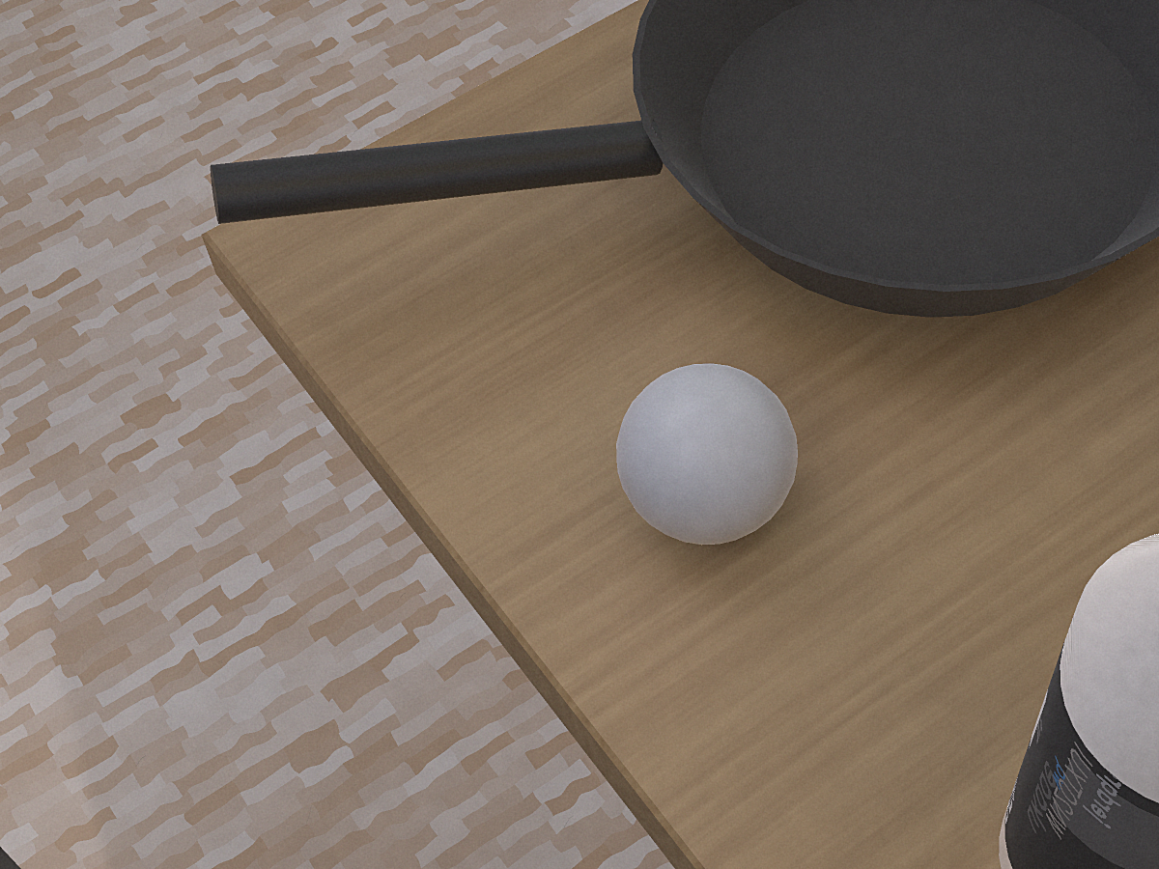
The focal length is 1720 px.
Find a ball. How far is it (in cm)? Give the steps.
Location: (706, 454)
Endpoints: (616, 453), (797, 453)
Apparent size = 797 - 616 = 181 px
True size: about 6.1 cm
Depth = focal length * true size / apparent size = 1720 * 6.1 / 181 = 58.0 cm
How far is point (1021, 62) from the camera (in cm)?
73.1
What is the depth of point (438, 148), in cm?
64.9
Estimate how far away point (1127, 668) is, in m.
0.41
